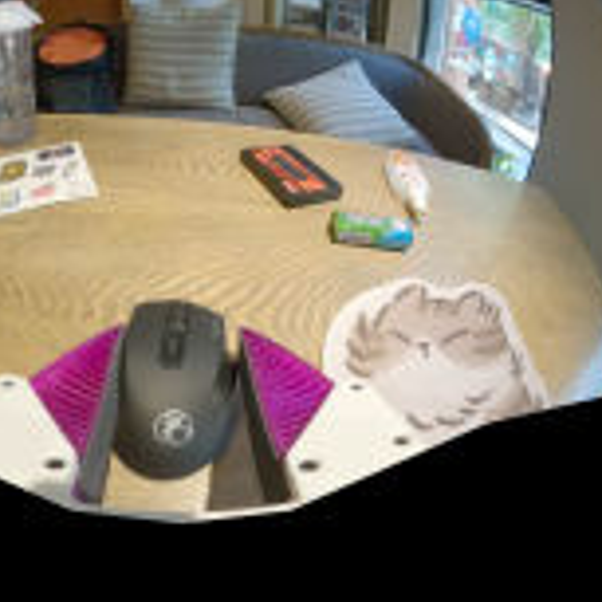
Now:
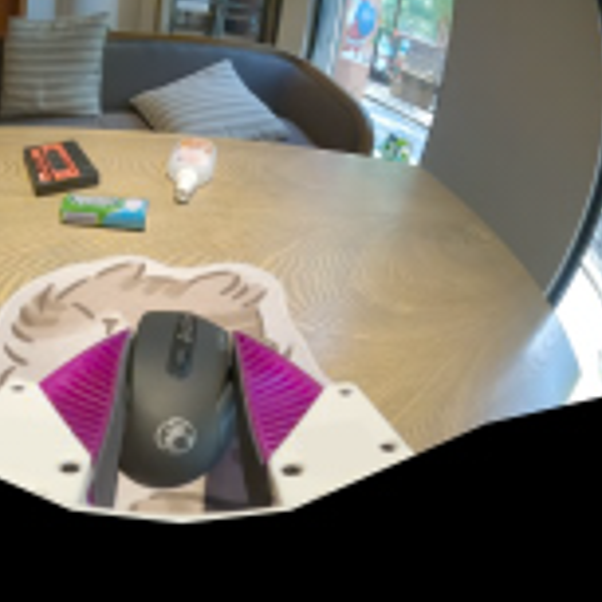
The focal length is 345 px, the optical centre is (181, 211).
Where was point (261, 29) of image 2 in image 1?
[369, 28]
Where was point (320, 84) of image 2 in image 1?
[442, 92]
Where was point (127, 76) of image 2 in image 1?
[259, 71]
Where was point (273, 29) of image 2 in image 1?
[382, 29]
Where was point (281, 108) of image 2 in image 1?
[408, 114]
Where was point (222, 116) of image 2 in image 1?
[361, 119]
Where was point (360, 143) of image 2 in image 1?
[481, 157]
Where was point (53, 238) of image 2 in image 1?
[333, 258]
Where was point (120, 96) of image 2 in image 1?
[252, 90]
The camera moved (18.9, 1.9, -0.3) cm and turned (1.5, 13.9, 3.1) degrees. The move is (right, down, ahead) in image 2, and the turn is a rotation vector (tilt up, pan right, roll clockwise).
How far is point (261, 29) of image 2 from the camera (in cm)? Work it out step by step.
Same point in image 1: (369, 28)
Lens distortion: too large to triangulate
Depth by eye ≈ 232.4 cm
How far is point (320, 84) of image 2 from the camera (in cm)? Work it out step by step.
Same point in image 1: (442, 92)
Lens distortion: too large to triangulate
Depth by eye ≈ 125.4 cm
